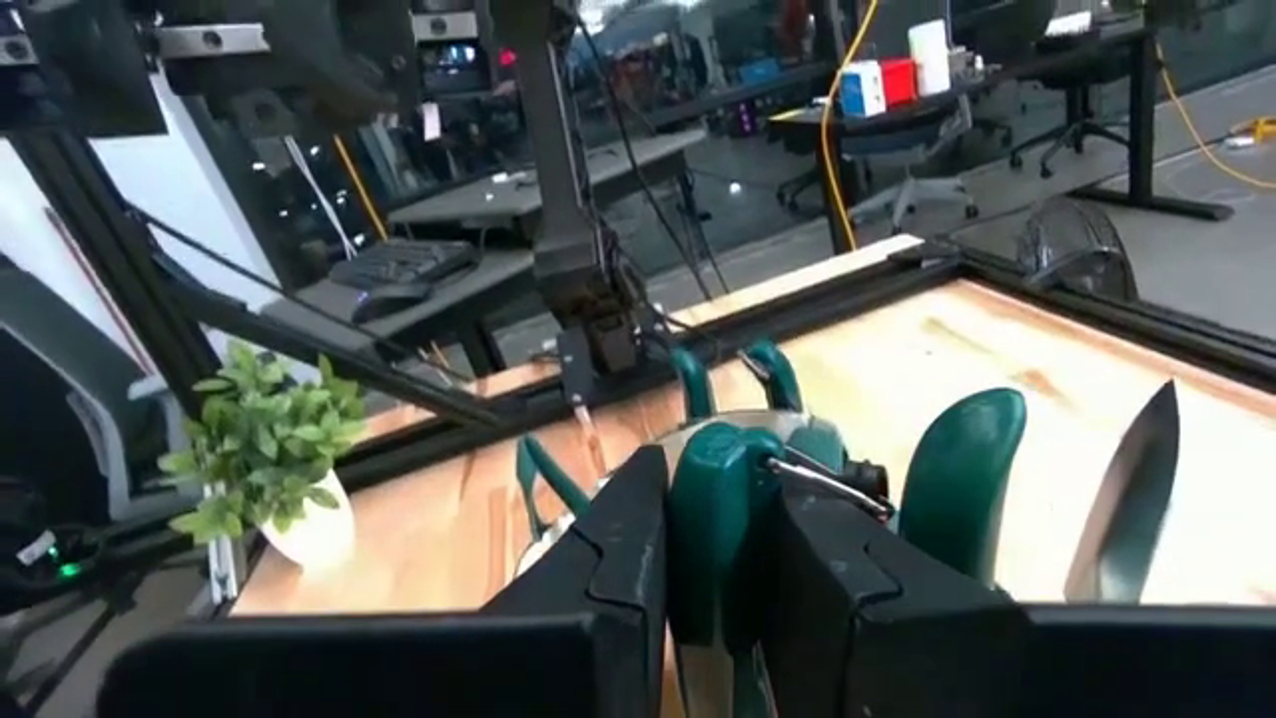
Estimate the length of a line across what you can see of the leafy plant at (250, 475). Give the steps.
Real size ≈ 13.2 cm
Edge pixels: (231, 536), (286, 365)
Size in pixels = √((286 - 231)² + (536 - 365)²) = 180 px
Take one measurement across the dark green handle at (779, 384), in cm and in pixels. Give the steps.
Real size ≈ 3.0 cm
Edge pixels: (758, 341), (791, 410)
Size in pixels = √((791 - 758)² + (410 - 341)²) = 76 px
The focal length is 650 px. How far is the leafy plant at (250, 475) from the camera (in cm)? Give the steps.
Depth = focal length · real size / size in pixels = 650 · 13.2 / 180 = 47.7 cm
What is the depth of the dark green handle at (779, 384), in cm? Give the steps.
Depth = focal length · real size / size in pixels = 650 · 3.0 / 76 = 25.7 cm
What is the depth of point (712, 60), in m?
3.82
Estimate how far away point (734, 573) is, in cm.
8.1
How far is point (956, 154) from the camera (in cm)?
391.6
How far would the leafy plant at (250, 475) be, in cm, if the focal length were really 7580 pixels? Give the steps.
Depth = focal length · real size / size in pixels = 7580 · 13.2 / 180 = 555.9 cm
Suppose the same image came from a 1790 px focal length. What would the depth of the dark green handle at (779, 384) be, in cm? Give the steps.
Depth = focal length · real size / size in pixels = 1790 · 3.0 / 76 = 70.7 cm
